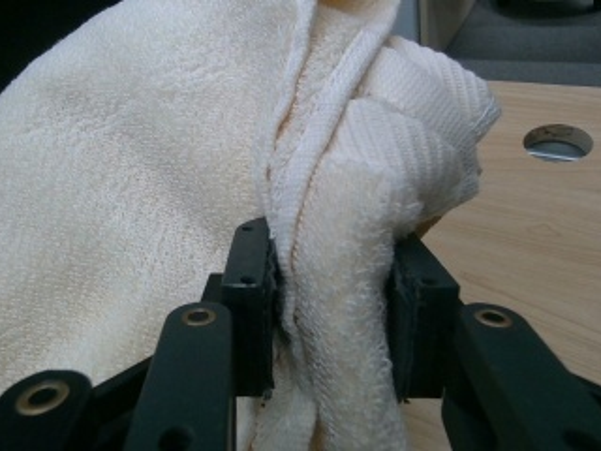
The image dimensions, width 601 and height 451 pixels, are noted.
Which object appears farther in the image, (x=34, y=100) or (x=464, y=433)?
(x=34, y=100)

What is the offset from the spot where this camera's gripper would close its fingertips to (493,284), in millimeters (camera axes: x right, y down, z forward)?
(124, 33, 165)

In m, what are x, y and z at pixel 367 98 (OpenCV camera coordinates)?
(0.014, -0.028, 0.089)

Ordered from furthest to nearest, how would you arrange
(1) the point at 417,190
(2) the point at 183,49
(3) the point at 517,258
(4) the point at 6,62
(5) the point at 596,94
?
(5) the point at 596,94
(3) the point at 517,258
(4) the point at 6,62
(2) the point at 183,49
(1) the point at 417,190

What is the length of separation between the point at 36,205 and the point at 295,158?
0.072 m

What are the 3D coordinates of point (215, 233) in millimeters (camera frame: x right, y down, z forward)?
(-22, 2, 104)

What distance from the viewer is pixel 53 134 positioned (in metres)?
0.113

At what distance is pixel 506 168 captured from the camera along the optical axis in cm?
34.2

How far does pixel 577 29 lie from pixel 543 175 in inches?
57.49

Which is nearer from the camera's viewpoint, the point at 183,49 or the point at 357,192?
the point at 357,192

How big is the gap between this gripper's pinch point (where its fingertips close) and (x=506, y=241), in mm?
233

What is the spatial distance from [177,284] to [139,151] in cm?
3.9

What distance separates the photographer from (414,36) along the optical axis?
4.479ft

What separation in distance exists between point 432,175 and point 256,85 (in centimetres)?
4.7

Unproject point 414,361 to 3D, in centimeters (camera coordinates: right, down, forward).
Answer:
(2.1, 2.6, 7.8)

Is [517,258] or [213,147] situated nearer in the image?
[213,147]

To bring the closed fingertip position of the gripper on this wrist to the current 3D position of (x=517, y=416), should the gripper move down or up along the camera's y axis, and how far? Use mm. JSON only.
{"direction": "down", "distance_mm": 17}

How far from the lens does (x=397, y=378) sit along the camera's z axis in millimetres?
83

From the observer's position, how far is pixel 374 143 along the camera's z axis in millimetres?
85

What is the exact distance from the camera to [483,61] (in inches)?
56.15

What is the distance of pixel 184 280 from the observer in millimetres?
100

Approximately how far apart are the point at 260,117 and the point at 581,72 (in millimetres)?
1509

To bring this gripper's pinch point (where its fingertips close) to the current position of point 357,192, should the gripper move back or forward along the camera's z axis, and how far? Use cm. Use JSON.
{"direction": "back", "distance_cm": 3.0}

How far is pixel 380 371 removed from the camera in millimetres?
83

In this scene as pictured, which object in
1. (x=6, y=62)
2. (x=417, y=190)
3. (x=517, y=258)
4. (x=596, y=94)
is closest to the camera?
(x=417, y=190)

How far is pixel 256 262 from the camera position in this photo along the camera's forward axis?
0.268ft

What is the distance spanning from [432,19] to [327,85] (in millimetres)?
1497
